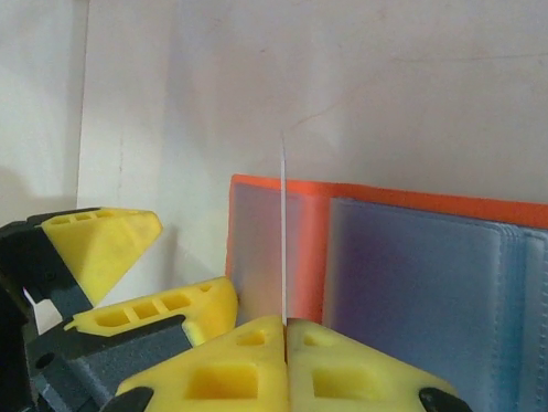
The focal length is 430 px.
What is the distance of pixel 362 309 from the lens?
0.129 m

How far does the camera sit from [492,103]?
0.341 feet

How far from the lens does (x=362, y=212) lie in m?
0.129

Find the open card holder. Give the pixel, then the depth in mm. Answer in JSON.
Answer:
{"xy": [431, 289], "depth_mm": 109}

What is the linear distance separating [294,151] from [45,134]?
1.705 ft

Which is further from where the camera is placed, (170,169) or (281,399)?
(170,169)

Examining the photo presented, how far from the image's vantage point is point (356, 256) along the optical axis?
13.1 cm

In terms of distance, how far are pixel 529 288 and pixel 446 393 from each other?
0.135 feet

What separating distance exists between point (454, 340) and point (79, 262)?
0.676 ft

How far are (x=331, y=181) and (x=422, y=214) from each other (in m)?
0.047

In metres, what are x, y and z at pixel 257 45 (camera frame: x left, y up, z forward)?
(0.008, 0.073, 0.195)

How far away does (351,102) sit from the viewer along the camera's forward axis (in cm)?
14.5

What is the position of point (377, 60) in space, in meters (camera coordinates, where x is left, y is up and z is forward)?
(-0.033, 0.046, 0.134)

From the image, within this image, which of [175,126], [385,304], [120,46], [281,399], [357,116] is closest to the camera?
[281,399]

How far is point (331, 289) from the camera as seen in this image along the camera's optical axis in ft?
0.463

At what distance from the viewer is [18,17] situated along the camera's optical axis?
0.531 metres

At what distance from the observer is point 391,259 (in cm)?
12.0

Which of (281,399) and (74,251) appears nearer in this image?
(281,399)
